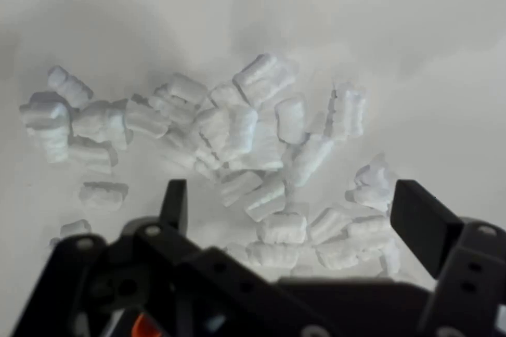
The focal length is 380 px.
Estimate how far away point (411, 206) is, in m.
0.144
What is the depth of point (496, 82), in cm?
25.9
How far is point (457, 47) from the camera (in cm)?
25.1
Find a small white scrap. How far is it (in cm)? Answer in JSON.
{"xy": [72, 89], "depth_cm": 23.3}
